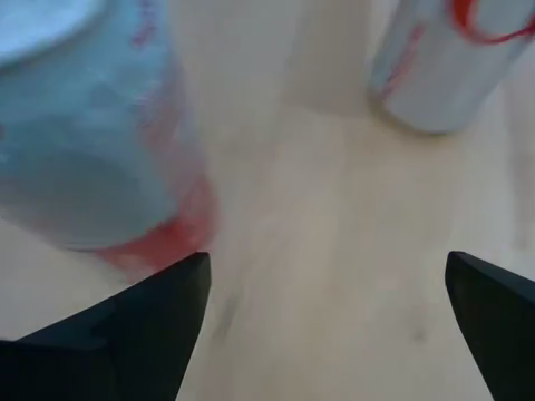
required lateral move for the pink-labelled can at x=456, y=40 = right
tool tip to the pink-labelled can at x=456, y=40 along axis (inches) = 2.7
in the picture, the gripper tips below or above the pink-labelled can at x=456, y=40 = below
